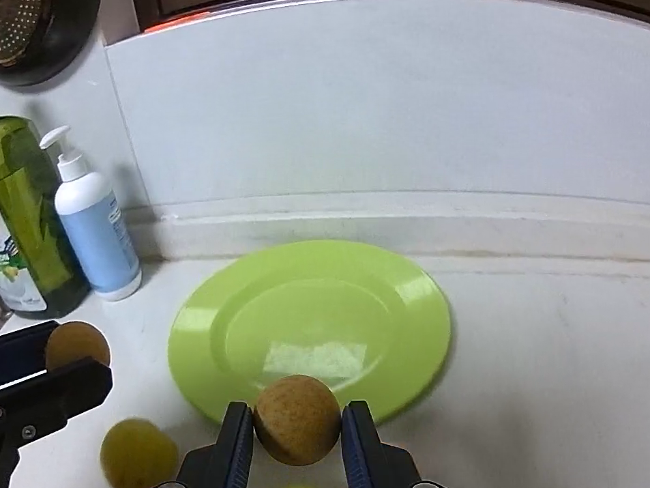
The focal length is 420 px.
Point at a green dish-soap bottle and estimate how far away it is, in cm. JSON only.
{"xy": [1, 177], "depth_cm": 30.8}
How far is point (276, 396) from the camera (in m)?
0.12
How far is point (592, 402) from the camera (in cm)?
23.9
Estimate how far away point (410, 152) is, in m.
0.35
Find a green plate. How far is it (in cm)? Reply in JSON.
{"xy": [342, 312], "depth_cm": 34.3}
